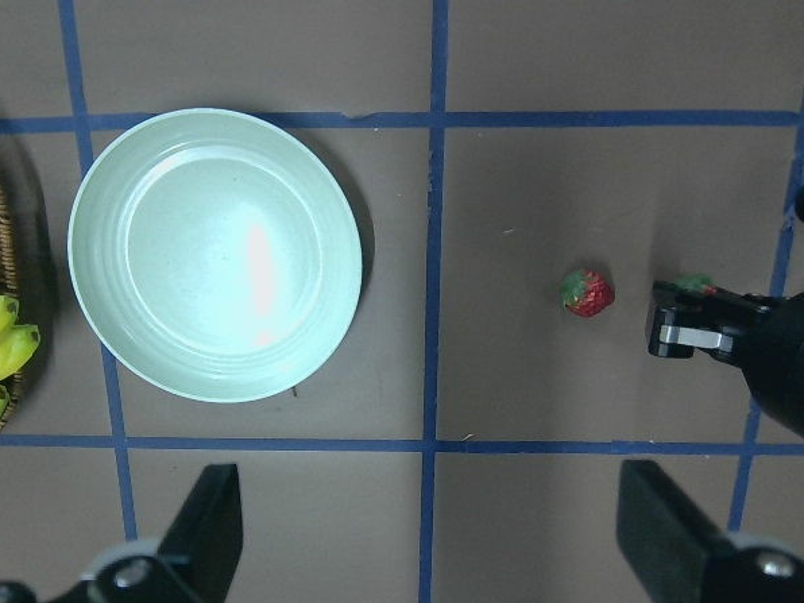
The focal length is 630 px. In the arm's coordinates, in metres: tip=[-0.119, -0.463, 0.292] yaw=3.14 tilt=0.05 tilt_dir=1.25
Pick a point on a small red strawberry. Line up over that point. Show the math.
Small red strawberry: at (586, 293)
Spot straight below the gripper: (415, 270)
Error right in the image ≈ 0.112 m
Error up in the image ≈ -0.012 m
Image right, in the arm's axes = (cos(yaw), sin(yaw)) = (cos(3.14), sin(3.14)) = (-1.000, 0.002)
Image up, in the arm's axes = (-sin(yaw), cos(yaw)) = (-0.002, -1.000)
Move = error right × image right + error up × image up = 0.112 × (-1.000, 0.002) + (-0.012) × (-0.002, -1.000) = (-0.112, 0.012) m
New position = tip + move = (-0.119, -0.463) + (-0.112, 0.012) = (-0.231, -0.451) m
Distance to move = √((-0.112)² + 0.012²) = 0.113 m
Already lined up (within 0.02 m)? 0.113 ≥ 0.02, so no
